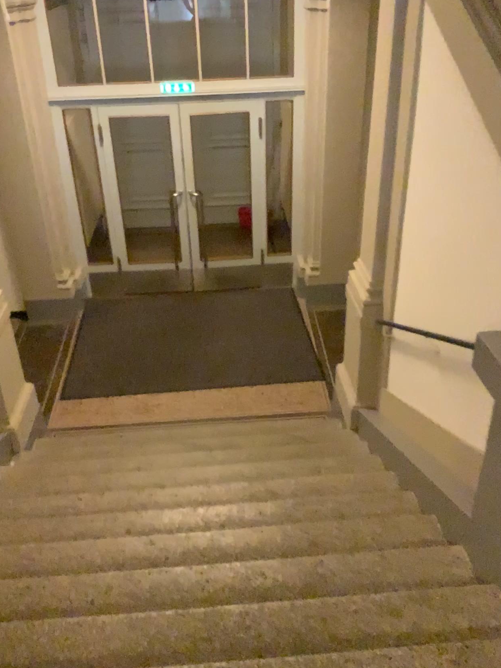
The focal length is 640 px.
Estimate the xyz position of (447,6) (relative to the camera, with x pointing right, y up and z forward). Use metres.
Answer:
(0.94, 1.56, 3.04)

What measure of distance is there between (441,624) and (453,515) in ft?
2.34

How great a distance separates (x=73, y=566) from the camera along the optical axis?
2.92 meters

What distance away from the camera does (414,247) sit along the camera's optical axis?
149 inches

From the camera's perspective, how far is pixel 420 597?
2507 millimetres

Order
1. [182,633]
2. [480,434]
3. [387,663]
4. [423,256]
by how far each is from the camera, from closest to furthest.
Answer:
[387,663] < [182,633] < [480,434] < [423,256]

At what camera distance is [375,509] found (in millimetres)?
3390

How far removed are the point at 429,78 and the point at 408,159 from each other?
54 cm

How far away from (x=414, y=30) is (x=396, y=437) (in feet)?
8.07

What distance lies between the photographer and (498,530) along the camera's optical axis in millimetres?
2459

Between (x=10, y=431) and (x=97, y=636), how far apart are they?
107 inches

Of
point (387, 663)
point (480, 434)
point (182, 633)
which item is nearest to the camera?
point (387, 663)

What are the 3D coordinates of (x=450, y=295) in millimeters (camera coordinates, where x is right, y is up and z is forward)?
(1031, 198, 3325)

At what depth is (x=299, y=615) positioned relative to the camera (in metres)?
2.43

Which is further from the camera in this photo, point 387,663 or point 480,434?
point 480,434

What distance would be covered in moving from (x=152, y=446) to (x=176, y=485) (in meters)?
0.93

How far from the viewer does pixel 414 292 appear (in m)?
3.83

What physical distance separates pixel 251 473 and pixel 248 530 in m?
0.92

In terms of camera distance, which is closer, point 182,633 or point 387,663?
point 387,663

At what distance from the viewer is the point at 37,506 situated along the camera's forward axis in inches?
144

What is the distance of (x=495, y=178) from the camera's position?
267 centimetres

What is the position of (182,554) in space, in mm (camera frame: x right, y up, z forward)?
(-316, -1021, 2996)
